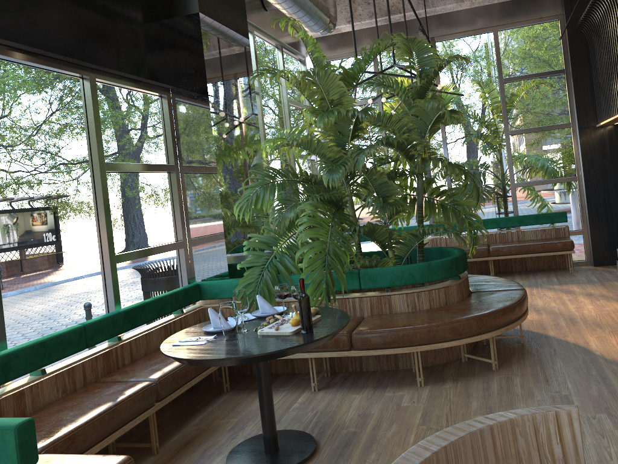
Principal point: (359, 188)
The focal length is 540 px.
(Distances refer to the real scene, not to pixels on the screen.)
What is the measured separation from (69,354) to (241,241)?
2.03 metres

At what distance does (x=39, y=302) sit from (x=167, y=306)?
42.1 inches

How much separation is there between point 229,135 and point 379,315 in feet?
7.39

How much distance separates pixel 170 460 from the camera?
3.25 m

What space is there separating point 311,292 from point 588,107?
5592 mm

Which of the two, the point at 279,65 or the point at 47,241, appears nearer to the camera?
the point at 47,241

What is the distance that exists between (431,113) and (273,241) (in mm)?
1811

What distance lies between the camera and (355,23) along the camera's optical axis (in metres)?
7.98

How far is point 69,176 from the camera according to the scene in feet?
12.3

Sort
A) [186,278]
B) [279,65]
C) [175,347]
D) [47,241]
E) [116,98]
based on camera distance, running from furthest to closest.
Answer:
[279,65], [186,278], [116,98], [47,241], [175,347]

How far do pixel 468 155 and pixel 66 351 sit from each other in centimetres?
645

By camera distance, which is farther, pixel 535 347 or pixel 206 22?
pixel 206 22

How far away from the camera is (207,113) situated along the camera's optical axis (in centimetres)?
487

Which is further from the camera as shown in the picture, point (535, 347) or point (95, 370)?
point (535, 347)

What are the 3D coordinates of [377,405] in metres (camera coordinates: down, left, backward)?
(1.50, -0.12, -3.72)

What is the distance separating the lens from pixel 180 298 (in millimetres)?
4506

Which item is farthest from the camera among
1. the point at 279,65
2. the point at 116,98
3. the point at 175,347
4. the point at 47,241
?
the point at 279,65

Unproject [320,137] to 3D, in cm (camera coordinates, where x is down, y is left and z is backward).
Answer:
(-53, 41, -546)

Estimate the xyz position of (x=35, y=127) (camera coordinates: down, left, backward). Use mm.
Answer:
(-401, 2127, -3507)

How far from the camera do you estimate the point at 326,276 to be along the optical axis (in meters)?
4.22

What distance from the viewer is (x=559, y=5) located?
315 inches

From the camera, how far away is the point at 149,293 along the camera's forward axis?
4436 mm

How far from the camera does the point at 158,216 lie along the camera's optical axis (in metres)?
4.67
